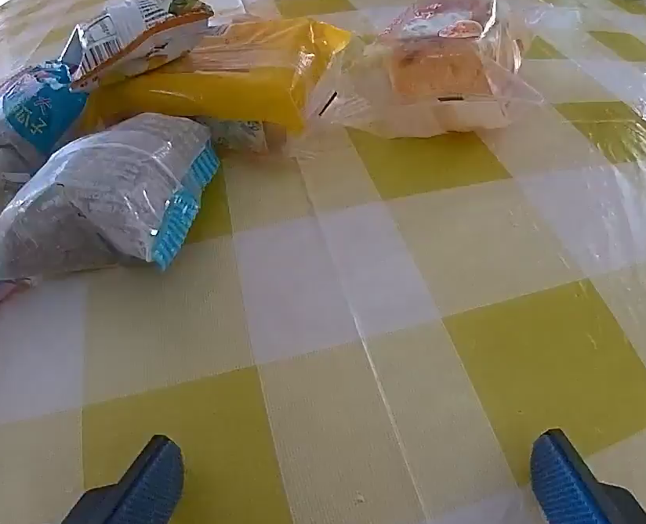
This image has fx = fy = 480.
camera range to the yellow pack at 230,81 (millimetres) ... 169
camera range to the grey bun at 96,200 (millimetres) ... 139
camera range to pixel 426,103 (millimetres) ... 189
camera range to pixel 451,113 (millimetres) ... 192
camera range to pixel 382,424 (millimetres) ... 119
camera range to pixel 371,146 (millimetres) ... 200
